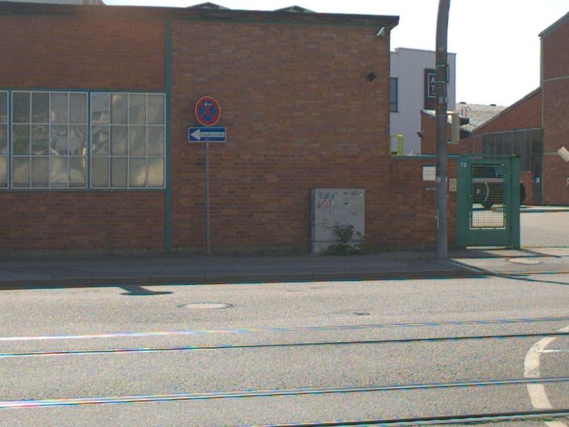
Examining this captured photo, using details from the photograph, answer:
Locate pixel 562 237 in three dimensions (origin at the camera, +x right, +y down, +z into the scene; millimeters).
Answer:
(7221, 603, 26624)

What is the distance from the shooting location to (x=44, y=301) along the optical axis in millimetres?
14809

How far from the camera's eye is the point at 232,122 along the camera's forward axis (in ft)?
73.1

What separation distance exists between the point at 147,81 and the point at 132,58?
0.57 meters

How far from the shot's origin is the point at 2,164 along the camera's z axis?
70.2ft

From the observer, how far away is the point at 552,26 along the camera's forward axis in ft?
145

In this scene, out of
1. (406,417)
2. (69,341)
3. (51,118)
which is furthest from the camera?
(51,118)

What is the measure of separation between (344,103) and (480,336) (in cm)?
1313

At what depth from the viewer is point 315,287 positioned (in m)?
17.2

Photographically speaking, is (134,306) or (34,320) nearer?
(34,320)

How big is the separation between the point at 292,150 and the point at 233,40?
263cm

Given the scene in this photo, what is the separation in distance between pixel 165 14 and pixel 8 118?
390 cm

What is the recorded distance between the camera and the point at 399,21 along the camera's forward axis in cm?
2287

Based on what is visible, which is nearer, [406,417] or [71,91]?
[406,417]

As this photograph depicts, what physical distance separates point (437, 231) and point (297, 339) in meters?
13.7

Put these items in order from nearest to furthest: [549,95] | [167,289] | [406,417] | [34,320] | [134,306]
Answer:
[406,417] → [34,320] → [134,306] → [167,289] → [549,95]

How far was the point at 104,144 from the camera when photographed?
21799 millimetres

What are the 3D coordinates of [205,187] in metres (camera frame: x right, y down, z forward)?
(-1.72, -0.54, 22.22)

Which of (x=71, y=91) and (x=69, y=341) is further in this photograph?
(x=71, y=91)

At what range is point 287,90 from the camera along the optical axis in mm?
22586

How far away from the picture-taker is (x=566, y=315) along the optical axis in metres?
11.7

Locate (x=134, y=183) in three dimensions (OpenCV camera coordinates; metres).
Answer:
(-3.22, -0.62, 21.92)

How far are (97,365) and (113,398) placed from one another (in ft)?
4.26
